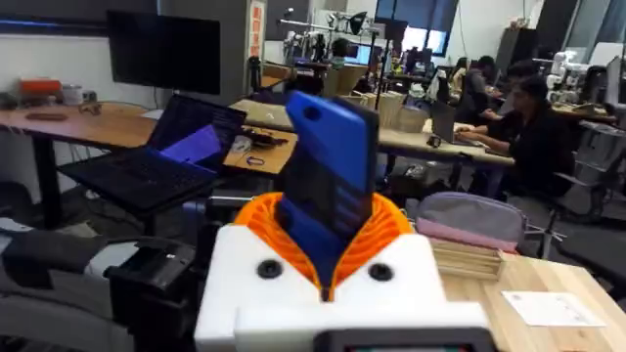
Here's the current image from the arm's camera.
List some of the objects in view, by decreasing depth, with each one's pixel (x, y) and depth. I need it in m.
1. black monitor: [425, 56], 5.267 m
2. red and white sign: [258, 44], 3.041 m
3. black laptop: [442, 114], 2.249 m
4. black office chair: [598, 191], 2.164 m
5. black office chair: [16, 202], 1.851 m
6. black monitor: [147, 49], 1.698 m
7. orange box: [35, 86], 1.681 m
8. black laptop: [186, 151], 1.038 m
9. wooden tray: [452, 258], 0.774 m
10. white paper sheet: [543, 309], 0.712 m

